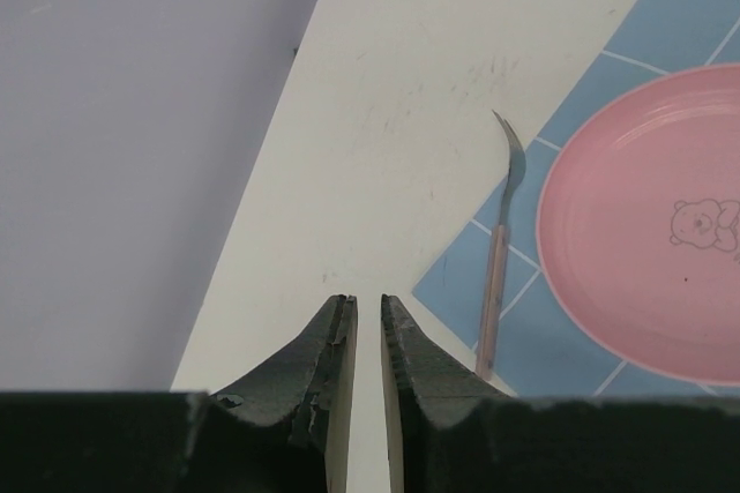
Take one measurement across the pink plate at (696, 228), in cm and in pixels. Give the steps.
Physical span ≈ 20.4 cm
Edge pixels: (695, 69), (695, 380)
Span in pixels = 380 − 69 = 311 px
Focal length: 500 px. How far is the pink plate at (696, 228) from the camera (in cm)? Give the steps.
Distance = focal length × physical span ÷ span in pixels = 500 × 20.4 ÷ 311 = 32.8 cm
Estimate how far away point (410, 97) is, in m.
0.502
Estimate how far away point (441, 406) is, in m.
0.069
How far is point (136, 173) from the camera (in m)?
0.552
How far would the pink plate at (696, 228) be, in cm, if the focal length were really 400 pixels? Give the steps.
Distance = focal length × physical span ÷ span in pixels = 400 × 20.4 ÷ 311 = 26.2 cm
